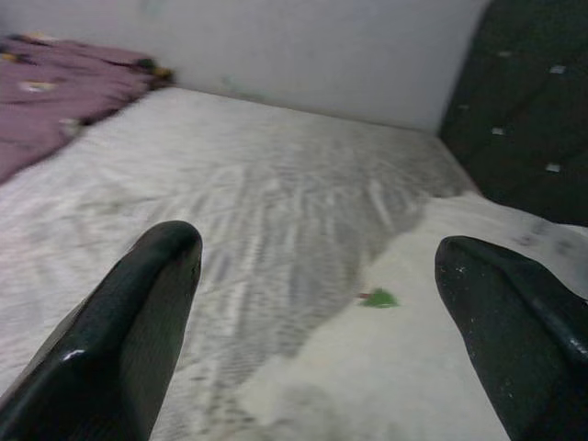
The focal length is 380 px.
The range from the camera to the spot at pixel column 310, row 285 is 63.7 cm.
Along the camera's viewing axis, the spot at pixel column 515, row 264 is 7.7 cm out.
The spot at pixel column 333, row 384 lies at roughly 37.5 cm from the camera.
The spot at pixel column 203, row 373 lies at roughly 46.5 cm from the camera.
